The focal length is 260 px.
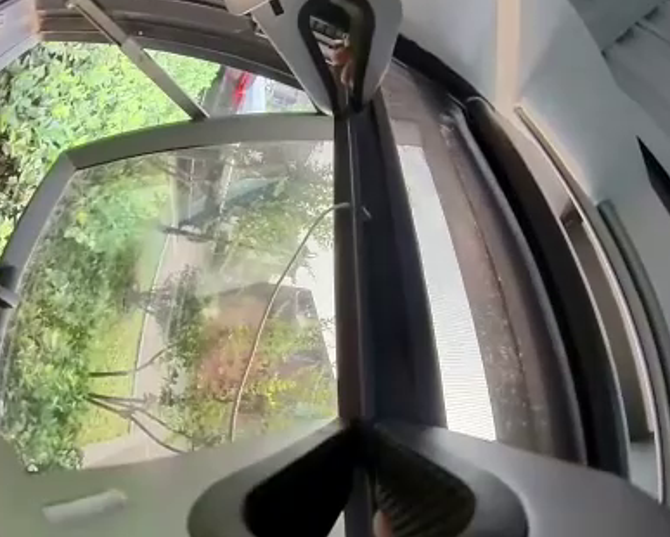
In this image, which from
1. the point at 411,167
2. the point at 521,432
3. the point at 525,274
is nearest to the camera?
the point at 521,432

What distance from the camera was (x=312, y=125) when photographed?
43.6cm

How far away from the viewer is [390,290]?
12.4cm

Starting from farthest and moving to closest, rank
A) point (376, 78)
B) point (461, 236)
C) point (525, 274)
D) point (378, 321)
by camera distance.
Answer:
point (461, 236) > point (525, 274) > point (376, 78) > point (378, 321)

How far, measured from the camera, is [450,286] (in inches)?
12.63

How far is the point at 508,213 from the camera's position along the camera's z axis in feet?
0.96

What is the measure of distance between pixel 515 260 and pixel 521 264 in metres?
0.01

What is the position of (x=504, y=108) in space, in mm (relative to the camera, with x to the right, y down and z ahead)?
(324, -325, 415)

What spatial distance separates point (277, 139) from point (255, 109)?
0.07 meters

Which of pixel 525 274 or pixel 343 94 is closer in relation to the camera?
pixel 343 94

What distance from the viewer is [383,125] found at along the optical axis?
0.582ft

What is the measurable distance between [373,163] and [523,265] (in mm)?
226

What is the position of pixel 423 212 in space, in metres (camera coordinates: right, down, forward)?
(0.133, -0.087, 0.382)

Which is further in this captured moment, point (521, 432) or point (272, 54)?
point (272, 54)

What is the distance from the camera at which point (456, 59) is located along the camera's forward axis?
13.92 inches

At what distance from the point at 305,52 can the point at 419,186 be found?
295 millimetres

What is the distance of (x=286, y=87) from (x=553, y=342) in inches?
20.86

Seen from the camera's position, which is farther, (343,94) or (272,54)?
(272,54)

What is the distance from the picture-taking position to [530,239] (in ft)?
0.87

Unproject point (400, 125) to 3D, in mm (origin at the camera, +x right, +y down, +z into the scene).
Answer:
(113, -259, 434)

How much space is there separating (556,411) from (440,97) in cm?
48.3

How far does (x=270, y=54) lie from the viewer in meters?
0.35

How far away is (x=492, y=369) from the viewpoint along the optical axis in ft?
0.85
